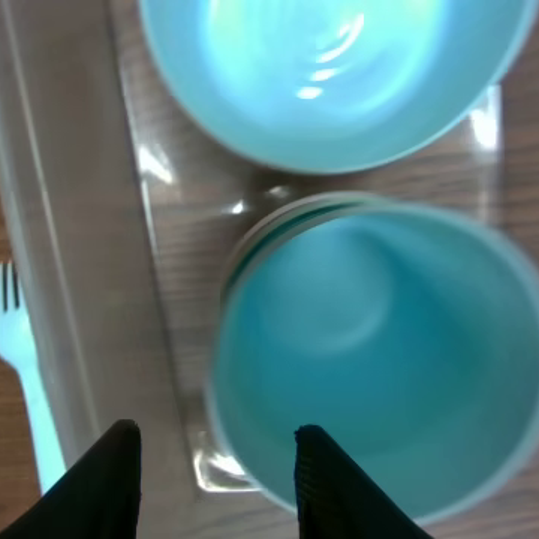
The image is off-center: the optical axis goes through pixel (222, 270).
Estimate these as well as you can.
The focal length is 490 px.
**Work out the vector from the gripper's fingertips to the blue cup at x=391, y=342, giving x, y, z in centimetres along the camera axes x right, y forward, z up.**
(5.9, 7.1, 0.9)

